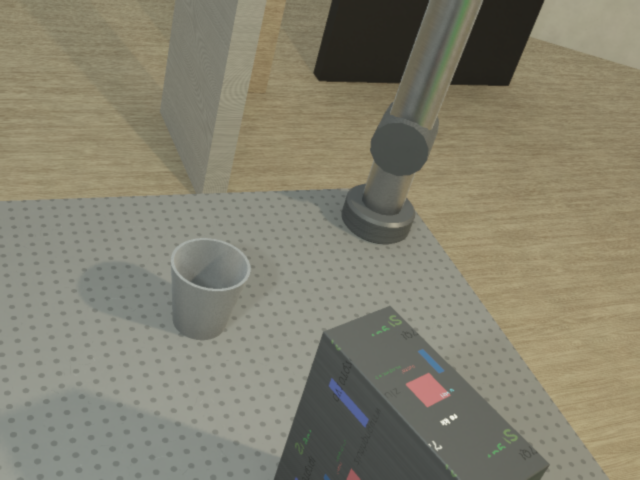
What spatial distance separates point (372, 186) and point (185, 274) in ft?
0.953

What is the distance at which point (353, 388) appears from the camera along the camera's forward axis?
594 mm

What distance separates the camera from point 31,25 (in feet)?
9.767

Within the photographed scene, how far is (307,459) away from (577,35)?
12.394ft

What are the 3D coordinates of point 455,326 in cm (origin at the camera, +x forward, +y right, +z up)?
(98.2, 15.9, -10.2)

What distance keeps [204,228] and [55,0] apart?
249.3cm

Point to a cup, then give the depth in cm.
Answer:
[211, 271], 88.8 cm

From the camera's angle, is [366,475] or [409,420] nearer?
[409,420]

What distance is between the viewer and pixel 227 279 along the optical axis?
885mm

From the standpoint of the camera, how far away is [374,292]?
39.21 inches

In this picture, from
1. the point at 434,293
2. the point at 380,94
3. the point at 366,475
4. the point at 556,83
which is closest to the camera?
the point at 366,475

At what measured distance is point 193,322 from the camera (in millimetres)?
847

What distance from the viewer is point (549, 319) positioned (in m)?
2.359

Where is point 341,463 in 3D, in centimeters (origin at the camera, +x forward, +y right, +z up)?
(62.8, 1.6, -16.8)

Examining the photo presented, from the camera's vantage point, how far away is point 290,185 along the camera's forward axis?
2575 mm

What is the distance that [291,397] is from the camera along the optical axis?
32.94 inches

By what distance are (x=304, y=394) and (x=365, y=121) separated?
243.2cm

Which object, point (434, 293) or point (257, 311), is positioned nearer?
point (257, 311)
